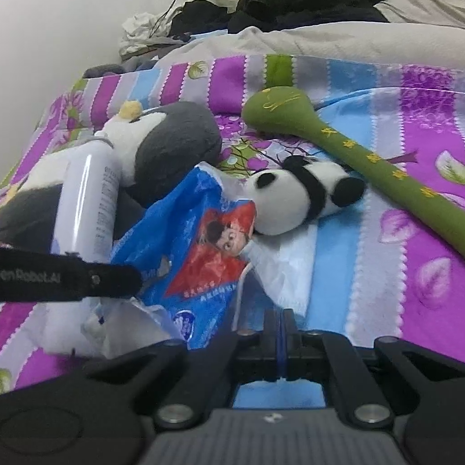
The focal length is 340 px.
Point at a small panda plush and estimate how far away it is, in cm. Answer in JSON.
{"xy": [300, 192], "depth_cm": 28.4}
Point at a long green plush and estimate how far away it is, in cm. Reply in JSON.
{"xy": [281, 109], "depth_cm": 42.5}
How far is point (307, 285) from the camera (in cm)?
25.7
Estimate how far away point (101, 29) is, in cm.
129.6
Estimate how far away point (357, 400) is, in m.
0.066
